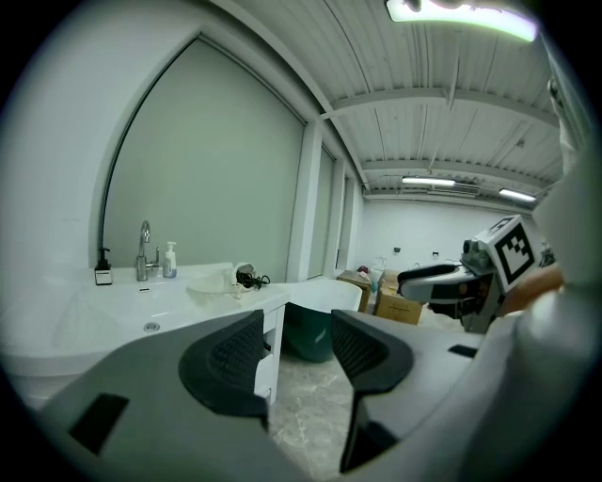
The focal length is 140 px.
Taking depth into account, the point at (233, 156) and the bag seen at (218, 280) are 93.4 centimeters apart.
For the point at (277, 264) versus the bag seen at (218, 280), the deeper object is the point at (277, 264).
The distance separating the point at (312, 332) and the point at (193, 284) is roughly 78.8 centimeters.
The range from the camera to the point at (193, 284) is 56.9 centimeters.
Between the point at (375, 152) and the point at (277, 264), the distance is 302.4 centimeters.
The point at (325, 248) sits 256.8 centimeters from the camera.
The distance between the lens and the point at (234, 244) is 106.9 centimeters.
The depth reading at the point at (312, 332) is 87.3 centimeters.
